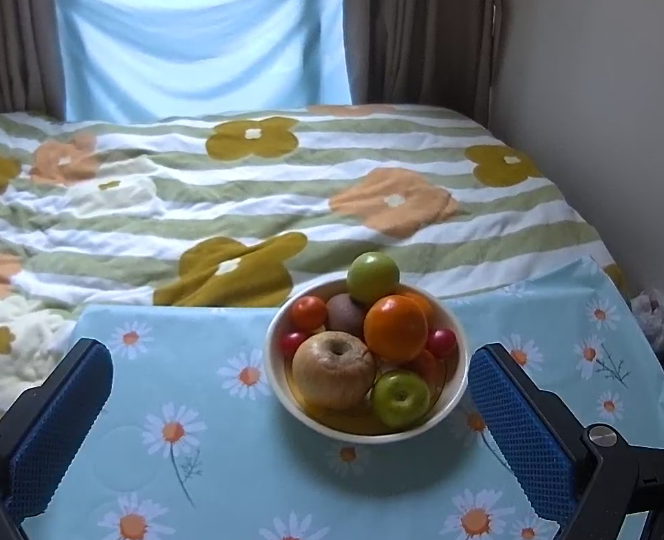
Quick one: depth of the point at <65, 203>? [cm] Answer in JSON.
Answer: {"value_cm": 92.0}
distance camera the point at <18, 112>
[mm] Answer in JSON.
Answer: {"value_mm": 1149}
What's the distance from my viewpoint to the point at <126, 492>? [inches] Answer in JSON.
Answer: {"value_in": 12.0}
